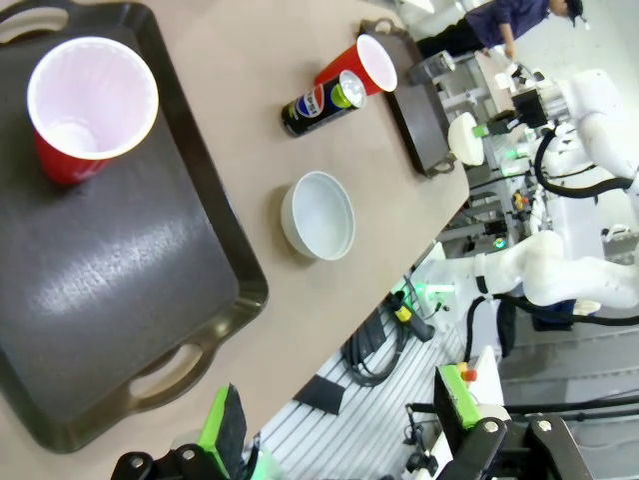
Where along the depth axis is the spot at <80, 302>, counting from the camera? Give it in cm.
27.2 cm
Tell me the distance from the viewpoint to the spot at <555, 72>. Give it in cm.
242.4 cm
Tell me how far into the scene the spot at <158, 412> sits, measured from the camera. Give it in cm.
31.9 cm
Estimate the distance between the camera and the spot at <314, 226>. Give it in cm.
49.0 cm
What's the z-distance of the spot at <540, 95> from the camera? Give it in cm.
54.4 cm
